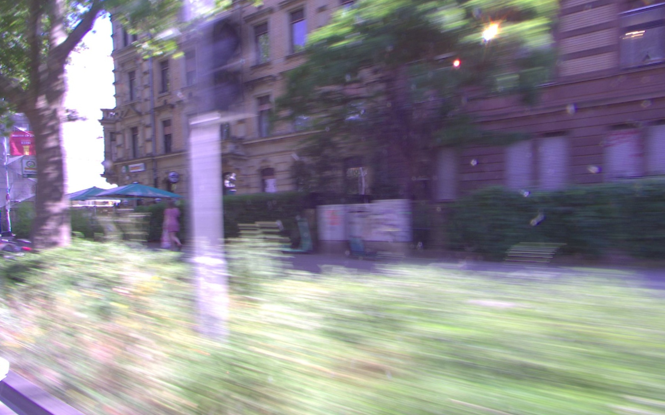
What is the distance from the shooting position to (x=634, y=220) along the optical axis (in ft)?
23.7

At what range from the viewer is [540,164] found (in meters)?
13.4

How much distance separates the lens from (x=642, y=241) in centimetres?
721

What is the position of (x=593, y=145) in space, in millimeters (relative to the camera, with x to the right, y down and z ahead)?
(8875, -2014, 12550)

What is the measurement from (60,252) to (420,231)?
27.3 feet

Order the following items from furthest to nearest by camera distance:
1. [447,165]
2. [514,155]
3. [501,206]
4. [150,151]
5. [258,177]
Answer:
[150,151] > [258,177] > [447,165] > [514,155] > [501,206]

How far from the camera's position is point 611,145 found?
12.5m

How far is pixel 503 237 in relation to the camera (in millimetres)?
8411

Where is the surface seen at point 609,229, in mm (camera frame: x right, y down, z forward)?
(5604, 439, 7434)

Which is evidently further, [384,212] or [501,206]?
[384,212]

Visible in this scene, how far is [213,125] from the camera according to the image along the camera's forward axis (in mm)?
3105

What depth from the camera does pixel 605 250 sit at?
24.6 ft

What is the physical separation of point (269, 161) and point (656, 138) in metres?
16.1

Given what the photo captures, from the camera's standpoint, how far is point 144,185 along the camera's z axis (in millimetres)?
21928

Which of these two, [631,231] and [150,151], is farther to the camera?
[150,151]

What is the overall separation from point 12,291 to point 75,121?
5.68 metres

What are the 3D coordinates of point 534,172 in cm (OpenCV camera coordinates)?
(749, -125, 1371)

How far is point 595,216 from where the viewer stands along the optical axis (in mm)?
7568

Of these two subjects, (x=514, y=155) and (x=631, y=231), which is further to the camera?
(x=514, y=155)

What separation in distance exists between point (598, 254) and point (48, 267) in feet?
33.8

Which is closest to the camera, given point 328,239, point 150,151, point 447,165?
point 328,239

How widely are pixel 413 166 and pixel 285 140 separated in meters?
10.1

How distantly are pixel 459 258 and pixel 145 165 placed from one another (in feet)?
77.0
